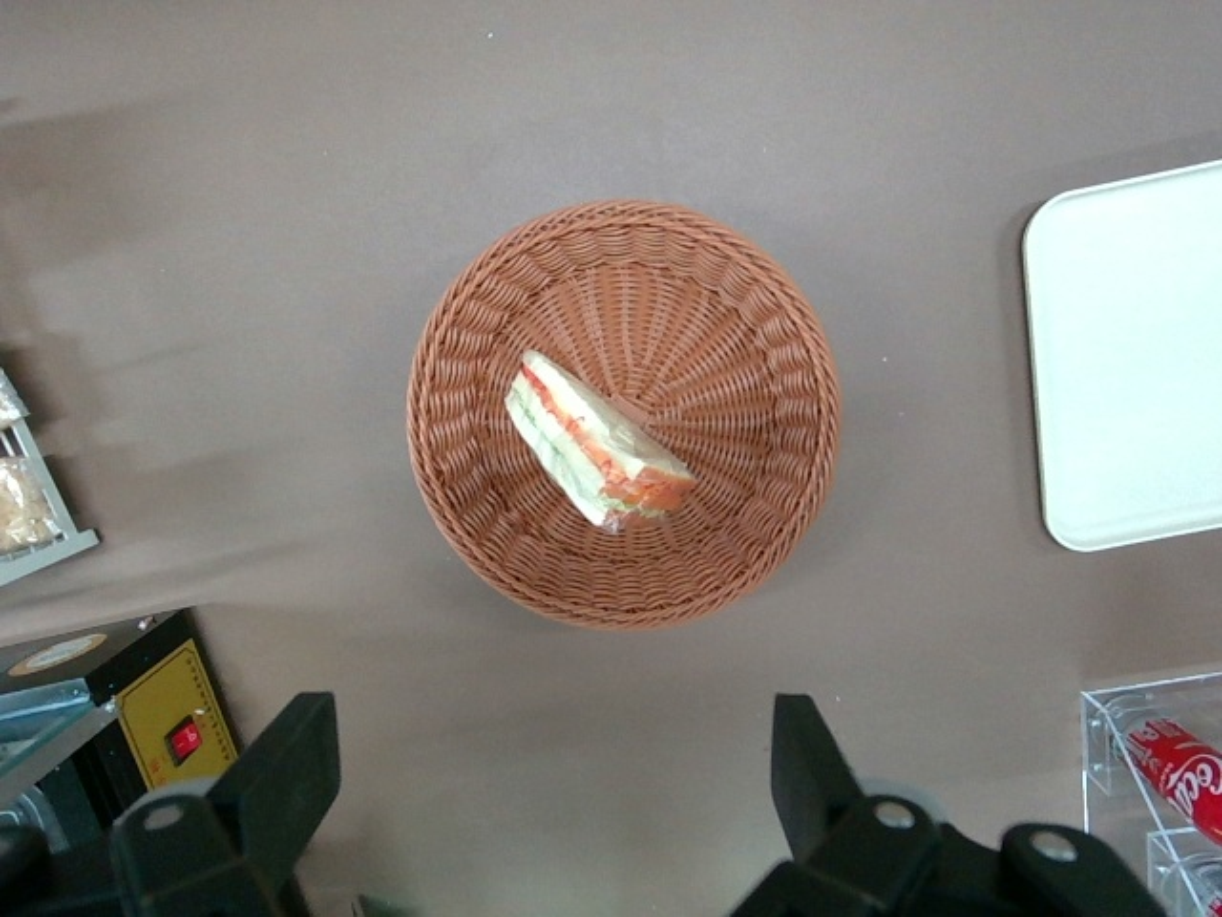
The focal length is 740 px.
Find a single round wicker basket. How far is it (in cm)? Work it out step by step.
Position in the image: (764, 308)
Endpoints: (407, 414), (839, 414)
Apparent size = 839 − 407 = 432 px
Real size ≈ 29.1 cm
Distance from the camera = focal length × real size ÷ apparent size = 740 × 29.1 ÷ 432 = 49.8 cm
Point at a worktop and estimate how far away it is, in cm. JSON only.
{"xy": [228, 172], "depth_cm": 52.2}
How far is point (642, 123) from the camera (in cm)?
51.1
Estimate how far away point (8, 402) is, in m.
0.537
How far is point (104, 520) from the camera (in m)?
0.579
